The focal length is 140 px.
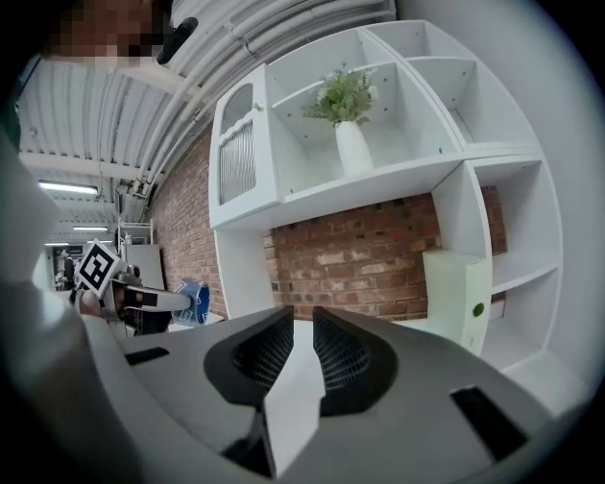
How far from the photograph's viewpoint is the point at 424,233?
449 mm

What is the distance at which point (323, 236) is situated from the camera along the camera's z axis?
63.0cm

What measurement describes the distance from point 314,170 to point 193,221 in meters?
1.27

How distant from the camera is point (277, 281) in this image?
754 mm

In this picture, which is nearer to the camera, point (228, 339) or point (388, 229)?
point (228, 339)

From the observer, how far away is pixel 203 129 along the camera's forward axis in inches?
47.39

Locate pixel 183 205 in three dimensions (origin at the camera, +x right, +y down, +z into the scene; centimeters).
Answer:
(-132.6, -40.1, 132.4)

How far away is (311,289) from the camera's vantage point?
0.67m

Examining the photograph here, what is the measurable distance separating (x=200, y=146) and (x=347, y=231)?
175.2 cm

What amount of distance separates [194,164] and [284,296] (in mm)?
1628

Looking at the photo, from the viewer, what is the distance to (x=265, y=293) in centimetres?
64.4

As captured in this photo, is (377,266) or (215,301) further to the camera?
(215,301)

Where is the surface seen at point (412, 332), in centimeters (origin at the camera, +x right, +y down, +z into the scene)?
(5.6, 4.7, 5.7)

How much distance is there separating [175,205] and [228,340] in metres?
2.20

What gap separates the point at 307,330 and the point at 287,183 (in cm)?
58.3

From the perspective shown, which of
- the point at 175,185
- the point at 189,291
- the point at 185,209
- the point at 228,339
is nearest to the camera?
the point at 228,339

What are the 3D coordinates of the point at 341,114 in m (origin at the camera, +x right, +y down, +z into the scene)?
(0.101, -0.328, 0.292)

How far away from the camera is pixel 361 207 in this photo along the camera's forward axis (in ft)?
1.81

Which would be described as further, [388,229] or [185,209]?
[185,209]

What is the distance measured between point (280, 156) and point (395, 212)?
45.6 cm

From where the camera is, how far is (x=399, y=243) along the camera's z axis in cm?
49.5

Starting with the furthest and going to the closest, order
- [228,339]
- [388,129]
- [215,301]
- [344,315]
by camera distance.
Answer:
1. [215,301]
2. [388,129]
3. [344,315]
4. [228,339]

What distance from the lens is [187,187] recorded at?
128.5cm
